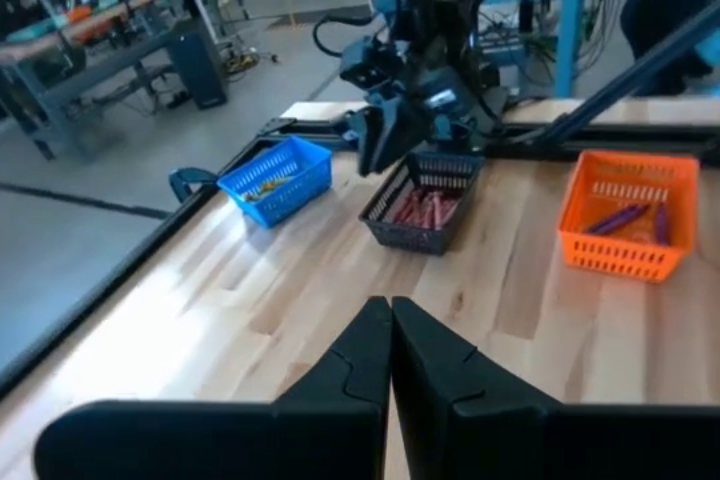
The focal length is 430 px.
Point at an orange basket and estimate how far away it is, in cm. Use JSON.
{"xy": [618, 254], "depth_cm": 41.8}
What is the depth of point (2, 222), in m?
2.87
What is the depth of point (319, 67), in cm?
368.5
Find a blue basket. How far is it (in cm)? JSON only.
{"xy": [291, 190], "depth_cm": 62.5}
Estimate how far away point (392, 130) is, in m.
0.45
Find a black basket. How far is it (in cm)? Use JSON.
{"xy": [411, 236], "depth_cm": 50.5}
